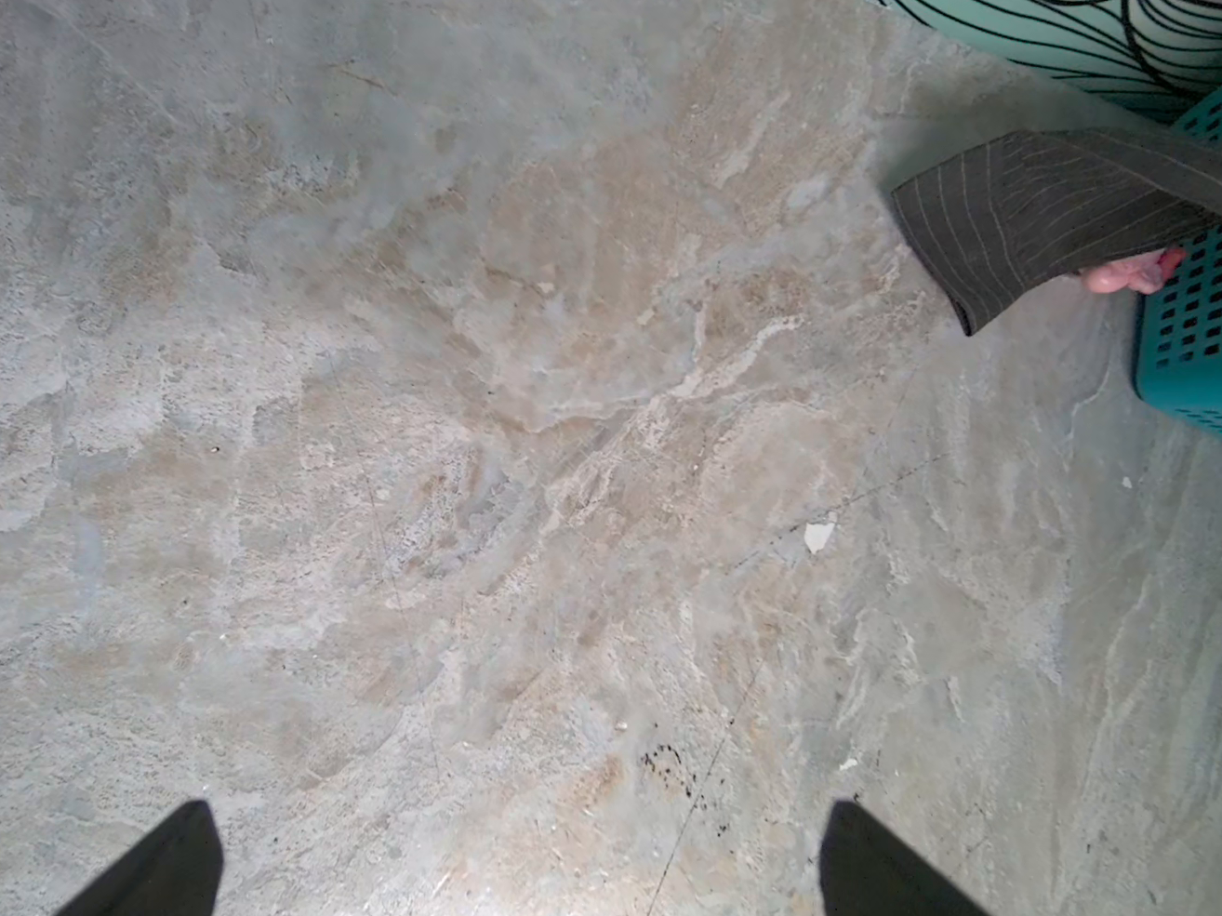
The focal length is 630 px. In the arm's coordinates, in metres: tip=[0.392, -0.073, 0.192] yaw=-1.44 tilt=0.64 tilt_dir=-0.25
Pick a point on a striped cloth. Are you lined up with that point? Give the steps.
Striped cloth: pixel (1042, 205)
Going straight down, the gripper lands at: (398, 653)
Offset right in the image ≈ 0.360 m
Offset up in the image ≈ 0.226 m
Image right, in the arm's axes = (cos(yaw), sin(yaw)) = (cos(-1.44), sin(-1.44)) = (0.130, -0.991)
Image up, in the arm's axes = (-sin(yaw), cos(yaw)) = (0.991, 0.130)
Move = offset right * image right + offset up * image up = 0.360 * (0.130, -0.991) + 0.226 * (0.991, 0.130) = (0.271, -0.327) m
Target = tip + move = (0.392, -0.073) + (0.271, -0.327) = (0.663, -0.400) m
Distance to move = sqrt(0.271^2 + (-0.327)^2) = 0.425 m
Lined up (within 0.02 m)? 0.425 >= 0.02, so no
